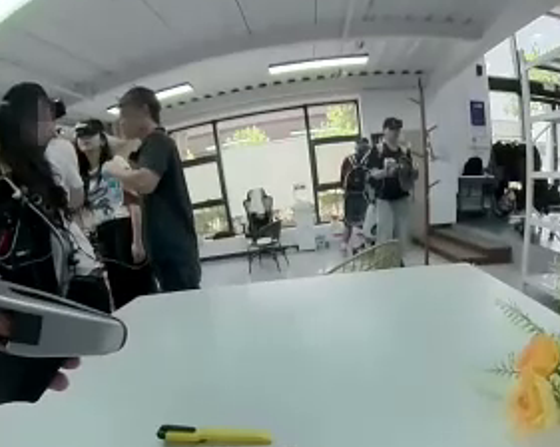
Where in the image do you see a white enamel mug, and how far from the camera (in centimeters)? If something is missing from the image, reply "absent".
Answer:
absent
Which one is deeper in the image, the table at (339, 374) or the spot at (148, 110)? If something is missing from the image, reply "absent".
Answer:
spot at (148, 110)
